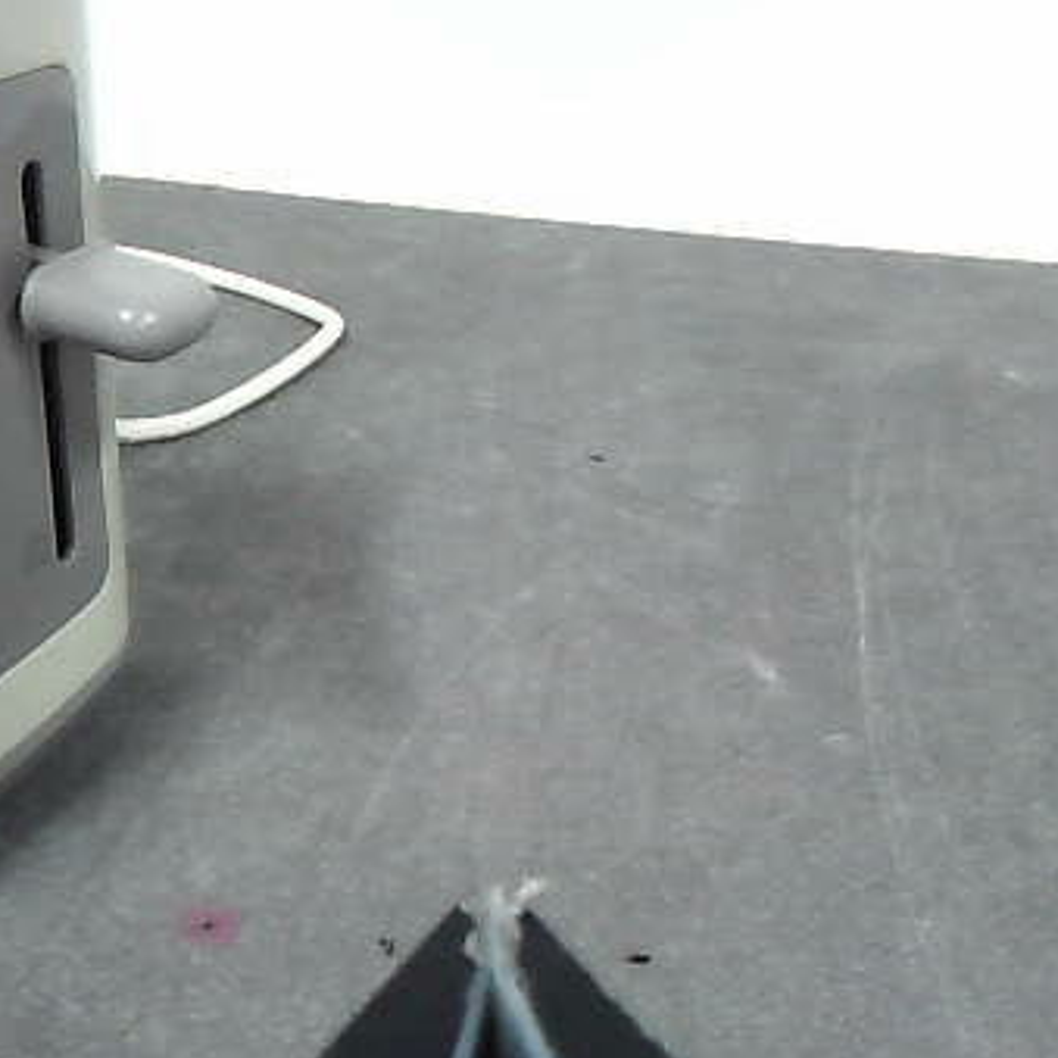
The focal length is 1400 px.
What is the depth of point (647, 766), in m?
0.35
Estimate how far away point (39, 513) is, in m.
0.28
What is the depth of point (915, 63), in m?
0.69
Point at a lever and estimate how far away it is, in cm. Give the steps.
Position in the image: (120, 301)
Endpoints: (26, 282), (210, 321)
Apparent size = √((210 − 26)² + (321 − 282)²) = 188 px
Physical size ≈ 3.2 cm
Depth = focal length × physical size ÷ apparent size = 1400 × 3.2 ÷ 188 = 23.8 cm
